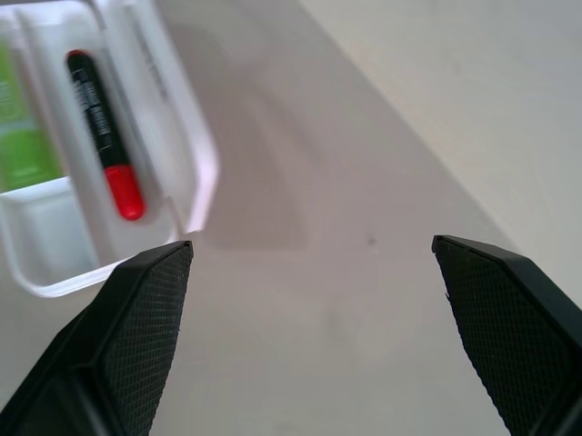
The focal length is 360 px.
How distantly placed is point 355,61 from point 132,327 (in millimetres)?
327

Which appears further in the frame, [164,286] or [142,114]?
[142,114]

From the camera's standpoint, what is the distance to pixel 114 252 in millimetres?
215

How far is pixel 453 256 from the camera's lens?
9.3 cm

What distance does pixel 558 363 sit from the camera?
58 mm

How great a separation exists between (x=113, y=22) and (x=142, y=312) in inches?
9.84

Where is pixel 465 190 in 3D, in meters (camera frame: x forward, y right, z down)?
(0.307, 0.154, -0.024)

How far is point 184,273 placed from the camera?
0.321ft

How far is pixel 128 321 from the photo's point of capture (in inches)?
2.48

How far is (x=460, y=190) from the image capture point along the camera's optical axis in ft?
1.003

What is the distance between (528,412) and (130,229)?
21.2 centimetres

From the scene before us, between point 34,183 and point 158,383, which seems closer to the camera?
point 158,383

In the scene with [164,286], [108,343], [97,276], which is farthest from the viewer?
[97,276]

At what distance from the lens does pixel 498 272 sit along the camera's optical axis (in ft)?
0.239

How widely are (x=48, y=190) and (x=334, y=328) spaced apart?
7.75 inches

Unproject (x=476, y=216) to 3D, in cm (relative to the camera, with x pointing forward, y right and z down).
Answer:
(29.8, 15.9, -0.1)

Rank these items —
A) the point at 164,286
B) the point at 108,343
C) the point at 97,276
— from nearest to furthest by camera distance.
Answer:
the point at 108,343, the point at 164,286, the point at 97,276

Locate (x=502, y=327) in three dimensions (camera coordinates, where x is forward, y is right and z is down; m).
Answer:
(0.071, 0.044, 0.022)

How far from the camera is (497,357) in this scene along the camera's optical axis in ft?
0.238

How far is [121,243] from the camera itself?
0.217m

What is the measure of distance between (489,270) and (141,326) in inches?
2.85

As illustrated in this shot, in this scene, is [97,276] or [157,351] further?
[97,276]

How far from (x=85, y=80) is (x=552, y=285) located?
26.5cm
